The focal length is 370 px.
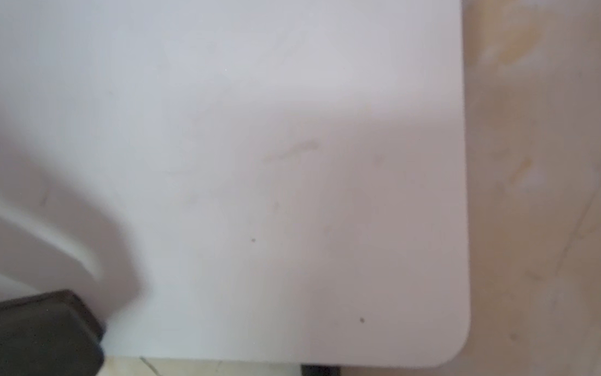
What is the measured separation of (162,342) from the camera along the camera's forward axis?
9.3 cm

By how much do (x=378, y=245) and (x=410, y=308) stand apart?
1.5 centimetres

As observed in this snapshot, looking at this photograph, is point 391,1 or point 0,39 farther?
point 0,39

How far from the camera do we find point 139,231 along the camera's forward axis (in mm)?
92

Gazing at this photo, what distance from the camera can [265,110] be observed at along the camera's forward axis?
3.29 inches

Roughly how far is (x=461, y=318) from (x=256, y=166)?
0.180ft

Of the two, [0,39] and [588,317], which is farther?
[0,39]

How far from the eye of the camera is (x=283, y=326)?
0.09m

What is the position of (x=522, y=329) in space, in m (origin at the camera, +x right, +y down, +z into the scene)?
(0.054, 0.032, 0.082)

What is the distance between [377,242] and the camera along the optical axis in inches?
3.11

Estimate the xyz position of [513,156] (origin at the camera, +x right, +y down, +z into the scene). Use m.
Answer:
(0.049, -0.006, 0.083)

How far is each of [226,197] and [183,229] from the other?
0.01m

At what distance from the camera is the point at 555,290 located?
0.264 ft

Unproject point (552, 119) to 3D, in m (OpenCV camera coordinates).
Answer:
(0.057, -0.014, 0.081)

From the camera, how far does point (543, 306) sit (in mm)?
81

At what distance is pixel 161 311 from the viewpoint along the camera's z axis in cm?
9.2

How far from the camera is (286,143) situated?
83mm

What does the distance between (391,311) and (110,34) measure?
87mm

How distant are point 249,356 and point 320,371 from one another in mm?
18

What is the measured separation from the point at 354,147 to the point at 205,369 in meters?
0.07
